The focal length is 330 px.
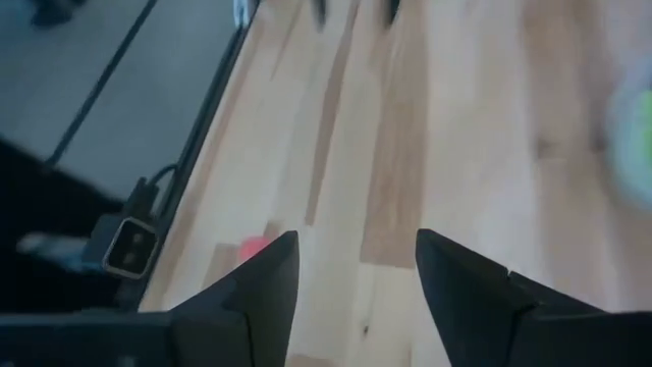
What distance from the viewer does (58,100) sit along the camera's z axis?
1831mm

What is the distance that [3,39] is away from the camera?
7.337ft

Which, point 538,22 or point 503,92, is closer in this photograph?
point 503,92

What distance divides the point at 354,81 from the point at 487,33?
149 mm

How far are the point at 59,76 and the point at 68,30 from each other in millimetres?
460

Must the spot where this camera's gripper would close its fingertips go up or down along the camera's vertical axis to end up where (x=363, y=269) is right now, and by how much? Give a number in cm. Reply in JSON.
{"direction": "down", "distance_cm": 4.9}

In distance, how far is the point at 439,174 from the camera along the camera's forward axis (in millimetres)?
285

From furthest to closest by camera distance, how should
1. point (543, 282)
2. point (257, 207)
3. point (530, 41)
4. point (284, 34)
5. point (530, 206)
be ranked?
point (284, 34) → point (530, 41) → point (257, 207) → point (530, 206) → point (543, 282)

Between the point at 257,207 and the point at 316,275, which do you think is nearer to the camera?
the point at 316,275

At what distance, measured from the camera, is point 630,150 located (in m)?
0.216

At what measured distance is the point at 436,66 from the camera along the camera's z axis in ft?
1.110

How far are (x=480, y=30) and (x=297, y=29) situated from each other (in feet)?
0.691

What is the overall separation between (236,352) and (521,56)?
0.373 m

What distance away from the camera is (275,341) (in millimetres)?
75

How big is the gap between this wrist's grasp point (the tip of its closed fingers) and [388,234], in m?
0.167

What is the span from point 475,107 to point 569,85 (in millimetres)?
86

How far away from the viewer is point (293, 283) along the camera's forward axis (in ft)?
0.302

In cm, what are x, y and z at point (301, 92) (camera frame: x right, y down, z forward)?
(-2.9, -10.1, 36.0)

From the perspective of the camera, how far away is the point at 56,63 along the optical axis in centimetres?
200.3

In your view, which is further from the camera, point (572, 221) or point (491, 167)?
point (491, 167)

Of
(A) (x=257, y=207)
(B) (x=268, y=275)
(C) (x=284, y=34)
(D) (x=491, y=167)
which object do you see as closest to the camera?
(B) (x=268, y=275)

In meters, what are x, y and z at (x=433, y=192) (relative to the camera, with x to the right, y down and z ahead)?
(0.090, 0.006, 0.279)

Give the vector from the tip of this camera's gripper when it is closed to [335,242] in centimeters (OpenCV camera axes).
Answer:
(-0.4, 2.9, 16.7)

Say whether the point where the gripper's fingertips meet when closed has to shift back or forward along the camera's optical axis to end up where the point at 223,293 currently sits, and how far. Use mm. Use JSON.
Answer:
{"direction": "back", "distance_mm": 44}

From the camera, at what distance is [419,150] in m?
0.299

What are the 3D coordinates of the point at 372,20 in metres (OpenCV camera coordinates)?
(0.053, -0.194, 0.388)

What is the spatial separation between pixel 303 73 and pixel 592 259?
12.32 inches
